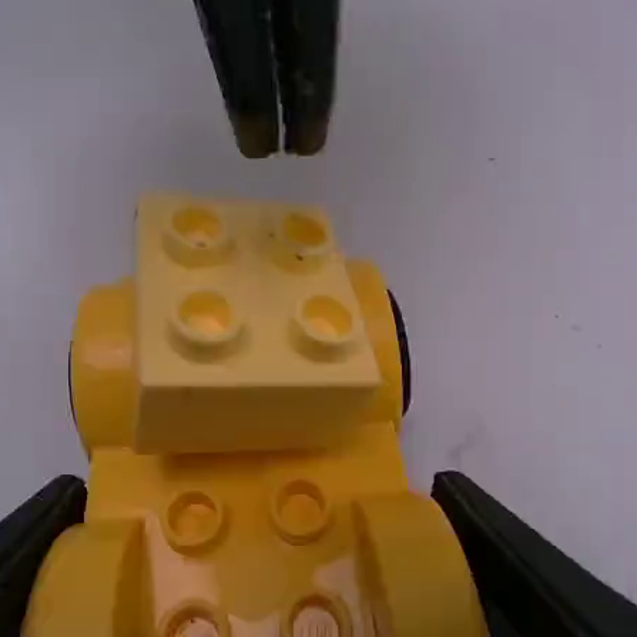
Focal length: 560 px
- How wide is the block seen at (254, 358), so I know how far to open the claw? Round it. Write numbers in words.
- three centimetres
